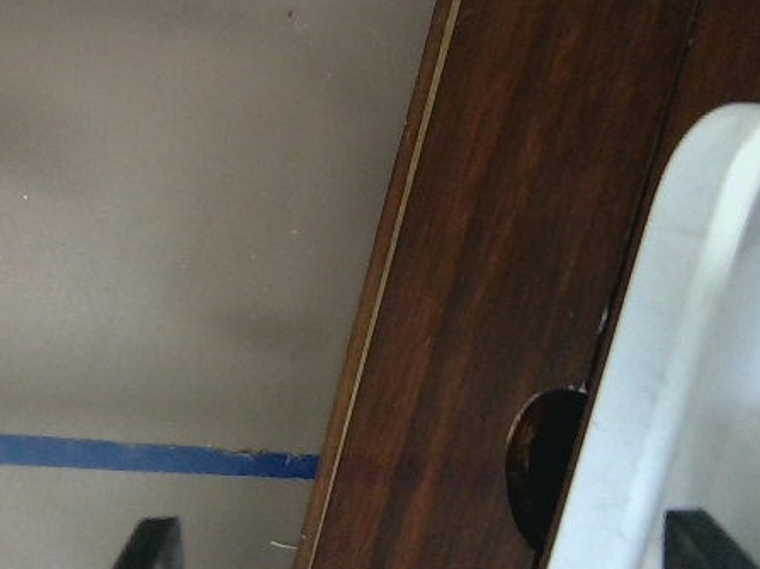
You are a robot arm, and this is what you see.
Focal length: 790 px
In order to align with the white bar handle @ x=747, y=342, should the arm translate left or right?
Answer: right
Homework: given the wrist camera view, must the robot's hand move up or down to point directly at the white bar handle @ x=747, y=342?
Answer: up
